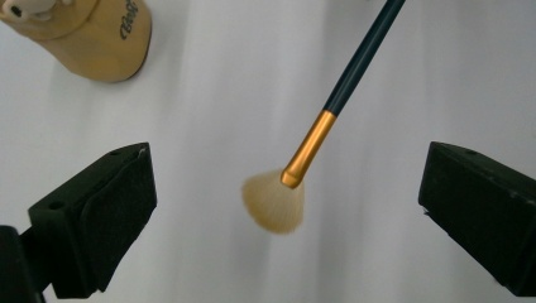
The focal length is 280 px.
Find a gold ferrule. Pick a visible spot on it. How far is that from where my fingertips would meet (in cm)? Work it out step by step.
Where the fingertips would meet: pixel (291, 169), depth: about 11.4 cm
Gold ferrule: pixel (292, 173), depth: about 11.5 cm
Ahead = object depth - fingertip depth = 11.5 - 11.4 = 0.1 cm
Right of the fingertips: about 0.1 cm
Down from the fingertips: about 0.2 cm
Distance = sqrt(ahead^2 + right^2 + down^2) = sqrt(0.1^2 + 0.1^2 + 0.2^2) = 0.2 cm
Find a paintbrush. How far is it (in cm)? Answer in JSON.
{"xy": [272, 190], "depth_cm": 11.7}
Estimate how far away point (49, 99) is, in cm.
24.5
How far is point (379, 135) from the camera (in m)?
0.18
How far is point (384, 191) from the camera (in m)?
0.18
